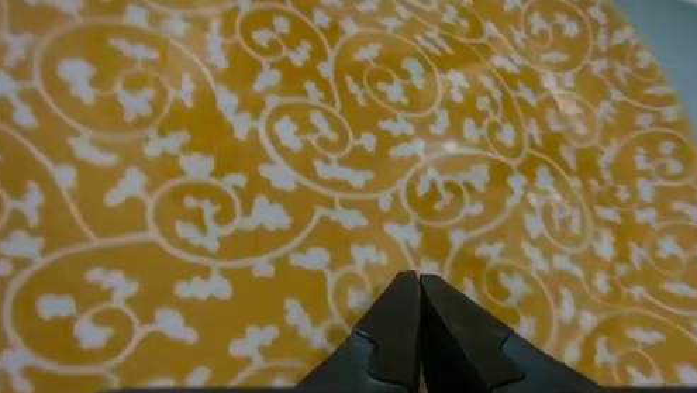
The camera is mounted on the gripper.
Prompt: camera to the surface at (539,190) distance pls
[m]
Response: It's about 0.140 m away.

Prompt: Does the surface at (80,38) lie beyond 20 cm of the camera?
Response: No.

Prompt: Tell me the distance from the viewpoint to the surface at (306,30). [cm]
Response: It's about 14.0 cm away.

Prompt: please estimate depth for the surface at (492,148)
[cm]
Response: 14.4 cm, roughly.

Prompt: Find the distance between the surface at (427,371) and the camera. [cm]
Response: It's 8.8 cm away.

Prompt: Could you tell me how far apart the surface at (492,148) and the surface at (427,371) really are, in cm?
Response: Best guess: 8.1 cm.

